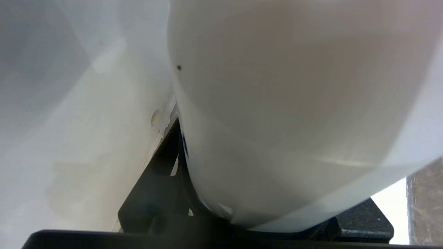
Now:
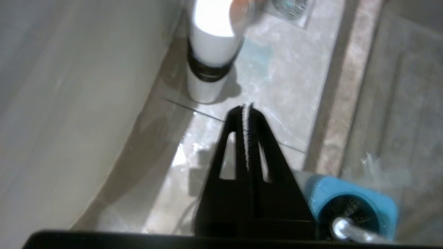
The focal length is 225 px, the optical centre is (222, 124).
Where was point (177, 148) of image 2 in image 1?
out of view
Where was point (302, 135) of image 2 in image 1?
out of view
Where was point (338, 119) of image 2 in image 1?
out of view
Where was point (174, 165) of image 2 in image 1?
out of view
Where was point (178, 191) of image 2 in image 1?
out of view
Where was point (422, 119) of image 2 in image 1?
out of view
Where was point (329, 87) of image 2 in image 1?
[421, 176]
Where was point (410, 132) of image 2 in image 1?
out of view
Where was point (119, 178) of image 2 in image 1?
out of view
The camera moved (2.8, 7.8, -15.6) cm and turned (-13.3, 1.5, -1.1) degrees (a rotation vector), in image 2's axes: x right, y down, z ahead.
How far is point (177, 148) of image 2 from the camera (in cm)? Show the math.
In image 1: out of view, so can't triangulate
Depth ≈ 40.4 cm
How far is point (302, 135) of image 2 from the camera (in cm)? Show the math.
In image 1: out of view, so can't triangulate
Depth ≈ 44.4 cm
